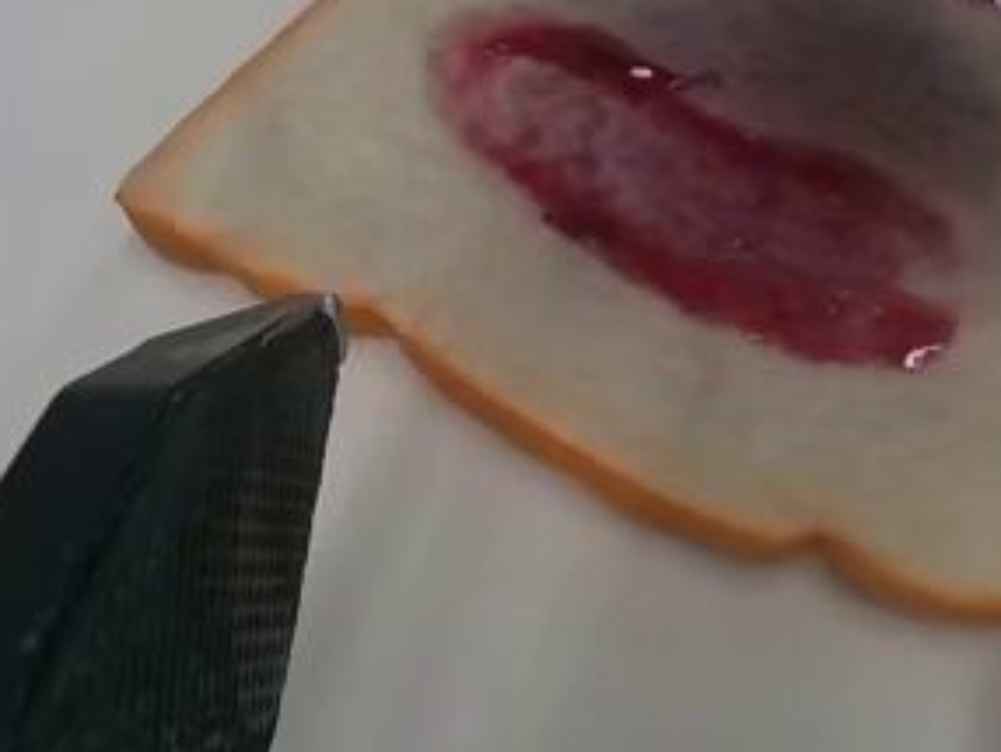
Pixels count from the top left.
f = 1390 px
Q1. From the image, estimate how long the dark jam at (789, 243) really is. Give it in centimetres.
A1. ~7.6 cm

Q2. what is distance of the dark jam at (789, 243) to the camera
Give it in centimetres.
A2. ~16.8 cm

